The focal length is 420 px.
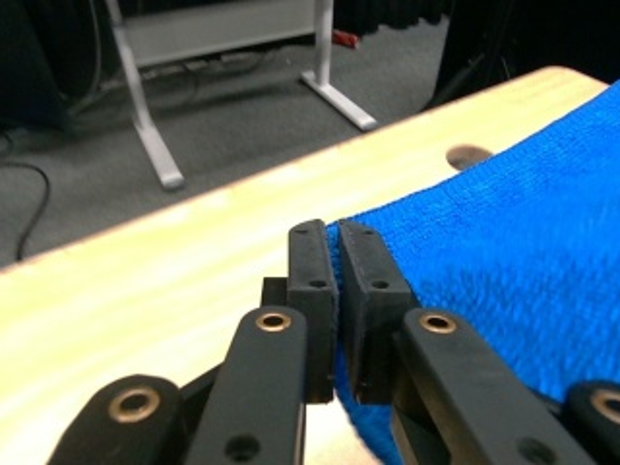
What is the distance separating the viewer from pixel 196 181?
1.335 metres

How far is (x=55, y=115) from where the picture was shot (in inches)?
47.70

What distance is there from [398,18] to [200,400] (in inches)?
92.70

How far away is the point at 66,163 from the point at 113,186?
23.3 centimetres

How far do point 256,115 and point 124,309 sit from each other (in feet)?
4.688

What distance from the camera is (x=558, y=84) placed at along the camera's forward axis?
1.681 ft

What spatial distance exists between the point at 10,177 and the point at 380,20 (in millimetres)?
1747

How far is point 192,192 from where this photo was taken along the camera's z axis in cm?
129.6

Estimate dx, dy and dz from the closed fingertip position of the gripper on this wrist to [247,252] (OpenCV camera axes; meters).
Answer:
(-0.052, 0.009, 0.200)

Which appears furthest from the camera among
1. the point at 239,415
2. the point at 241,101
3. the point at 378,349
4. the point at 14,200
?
the point at 241,101

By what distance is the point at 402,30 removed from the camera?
221.1 cm

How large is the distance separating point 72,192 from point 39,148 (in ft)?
1.045

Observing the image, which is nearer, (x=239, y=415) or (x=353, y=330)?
(x=239, y=415)

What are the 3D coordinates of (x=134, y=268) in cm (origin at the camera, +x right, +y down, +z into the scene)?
(-12.8, 2.6, 29.9)

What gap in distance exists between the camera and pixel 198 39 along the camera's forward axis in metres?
1.407

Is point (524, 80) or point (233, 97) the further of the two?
point (233, 97)

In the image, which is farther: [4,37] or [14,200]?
[14,200]

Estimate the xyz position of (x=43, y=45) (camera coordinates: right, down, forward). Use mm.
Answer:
(-963, -677, 1451)

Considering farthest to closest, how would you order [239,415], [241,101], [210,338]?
[241,101], [210,338], [239,415]

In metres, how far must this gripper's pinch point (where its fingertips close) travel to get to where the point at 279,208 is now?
0.238

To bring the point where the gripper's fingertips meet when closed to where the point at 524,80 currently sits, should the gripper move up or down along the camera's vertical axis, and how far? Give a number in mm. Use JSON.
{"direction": "up", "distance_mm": 190}

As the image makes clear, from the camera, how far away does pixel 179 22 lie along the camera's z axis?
1335 mm

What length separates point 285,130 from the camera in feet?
5.074

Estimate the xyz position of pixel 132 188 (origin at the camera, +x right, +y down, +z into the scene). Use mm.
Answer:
(-563, -138, 1299)

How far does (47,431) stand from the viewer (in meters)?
0.219

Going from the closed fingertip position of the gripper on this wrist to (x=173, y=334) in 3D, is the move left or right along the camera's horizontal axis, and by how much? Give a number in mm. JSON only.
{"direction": "left", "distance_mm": 92}

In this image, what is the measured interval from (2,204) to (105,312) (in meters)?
1.260
